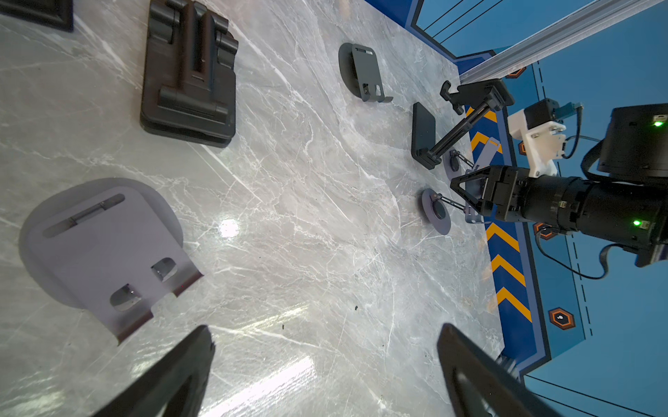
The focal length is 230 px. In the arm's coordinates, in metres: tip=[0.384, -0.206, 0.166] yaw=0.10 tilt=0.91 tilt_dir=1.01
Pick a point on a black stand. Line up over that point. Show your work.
Black stand: pixel (488, 96)
Where the gripper would land: (223, 294)
Error right in the image ≈ 0.335 m
Error up in the image ≈ 0.258 m
Image right, in the arm's axes = (cos(yaw), sin(yaw)) = (cos(0.10), sin(0.10)) = (0.995, 0.100)
Image up, in the arm's axes = (-sin(yaw), cos(yaw)) = (-0.100, 0.995)
Move = error right × image right + error up × image up = 0.335 × (0.995, 0.100) + 0.258 × (-0.100, 0.995) = (0.308, 0.290) m
Goal = tip + move = (0.384, -0.206) + (0.308, 0.290) = (0.692, 0.084) m
Distance to move = √(0.308² + 0.290²) = 0.423 m
Lined up to begin with (within 0.02 m)? 0.423 ≥ 0.02, so no
